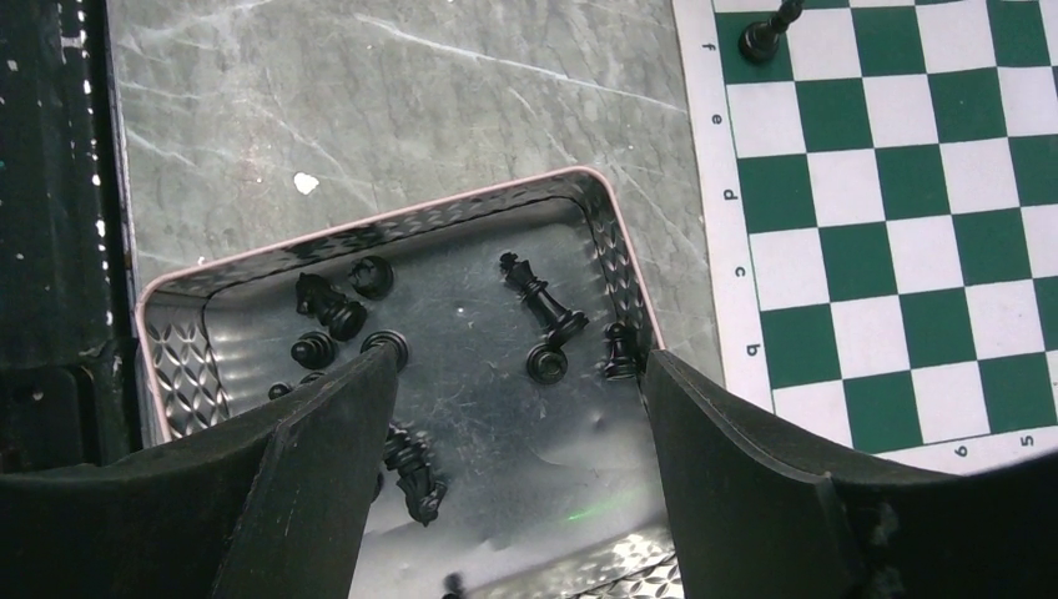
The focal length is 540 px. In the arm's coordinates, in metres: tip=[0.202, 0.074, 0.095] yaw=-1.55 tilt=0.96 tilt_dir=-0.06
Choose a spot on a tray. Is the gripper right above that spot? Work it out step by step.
Tray: pixel (549, 527)
Spot straight below the gripper: (503, 356)
Offset right in the image ≈ 0.020 m
Offset up in the image ≈ -0.074 m
Image right, in the arm's axes = (cos(yaw), sin(yaw)) = (cos(-1.55), sin(-1.55)) = (0.021, -1.000)
Image up, in the arm's axes = (-sin(yaw), cos(yaw)) = (1.000, 0.021)
Move = offset right × image right + offset up × image up = 0.020 × (0.021, -1.000) + (-0.074) × (1.000, 0.021) = (-0.074, -0.022) m
New position = tip + move = (0.202, 0.074) + (-0.074, -0.022) = (0.128, 0.052) m
Length of the move = √((-0.074)² + (-0.022)²) = 0.077 m
Lined up (within 0.02 m)? 0.077 ≥ 0.02, so no
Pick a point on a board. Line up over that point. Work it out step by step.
Board: pixel (876, 142)
Spot straight below the gripper: (503, 356)
Offset right in the image ≈ 0.186 m
Offset up in the image ≈ 0.106 m
Image right, in the arm's axes = (cos(yaw), sin(yaw)) = (cos(-1.55), sin(-1.55)) = (0.021, -1.000)
Image up, in the arm's axes = (-sin(yaw), cos(yaw)) = (1.000, 0.021)
Move = offset right × image right + offset up × image up = 0.186 × (0.021, -1.000) + 0.106 × (1.000, 0.021) = (0.110, -0.184) m
New position = tip + move = (0.202, 0.074) + (0.110, -0.184) = (0.312, -0.110) m
Length of the move = √(0.110² + (-0.184)²) = 0.214 m
Lined up already (within 0.02 m)? 0.214 ≥ 0.02, so no
